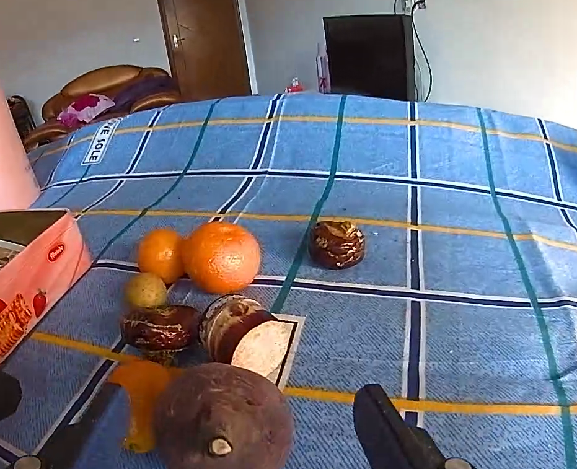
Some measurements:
<question>Tell me if pixel x=261, y=63 is beyond 20 feet from the camera. Write 1 for yes and 0 for no.</question>
<answer>0</answer>
<question>Could you estimate how far pixel x=289, y=318 is from the camera?</question>
<answer>about 0.7 feet</answer>
<question>Find the distance between pixel x=558, y=229 and the camera.</question>
<answer>about 0.9 feet</answer>
<question>Straight-line distance, pixel x=103, y=36 to pixel x=215, y=341?</question>
<answer>about 14.5 feet</answer>
